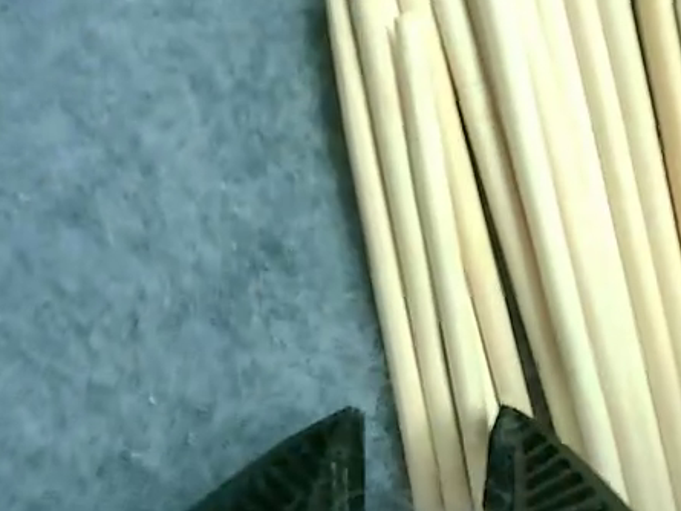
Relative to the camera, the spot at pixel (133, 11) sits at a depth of 13 centimeters.
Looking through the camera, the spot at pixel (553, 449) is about 11 centimeters away.
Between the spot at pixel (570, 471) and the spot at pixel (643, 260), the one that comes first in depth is the spot at pixel (570, 471).
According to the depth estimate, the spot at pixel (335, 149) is 13 centimeters from the camera.
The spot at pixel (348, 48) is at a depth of 12 centimeters.
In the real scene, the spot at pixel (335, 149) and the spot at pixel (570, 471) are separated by 7 centimeters, point to point.
